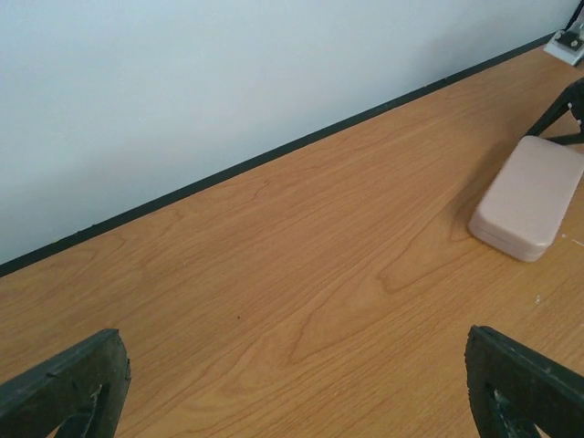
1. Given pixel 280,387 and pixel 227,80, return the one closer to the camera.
Pixel 280,387
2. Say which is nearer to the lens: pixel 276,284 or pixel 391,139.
Pixel 276,284
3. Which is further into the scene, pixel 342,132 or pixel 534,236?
Pixel 342,132
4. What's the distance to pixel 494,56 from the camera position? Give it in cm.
About 62.6 cm
